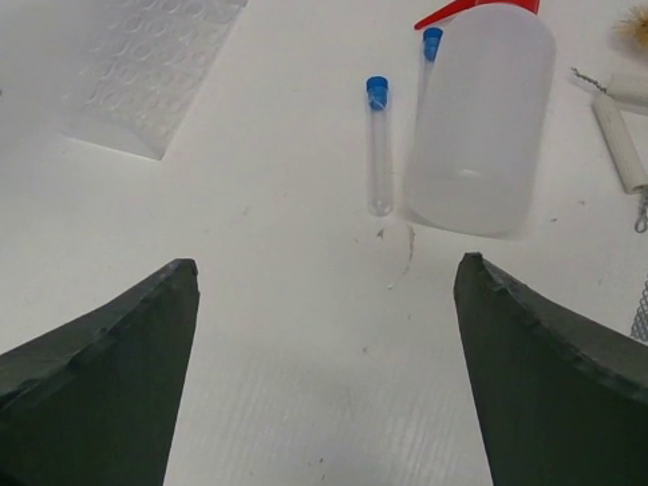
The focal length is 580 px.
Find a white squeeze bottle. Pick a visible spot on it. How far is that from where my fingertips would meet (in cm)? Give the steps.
Where the fingertips would meet: at (326, 270), depth ≈ 14.9 cm
White squeeze bottle: at (470, 172), depth ≈ 24.9 cm
Forward = object depth - fingertip depth = 24.9 - 14.9 = 10.0 cm
Right of the fingertips ≈ 6.1 cm
Down from the fingertips ≈ -3.0 cm
Total distance = √(forward² + right² + down²) = √(10.0² + 6.1² + (-3.0)²) = 12.1 cm
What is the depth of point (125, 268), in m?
0.326
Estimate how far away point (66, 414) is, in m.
0.075
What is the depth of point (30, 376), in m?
0.076
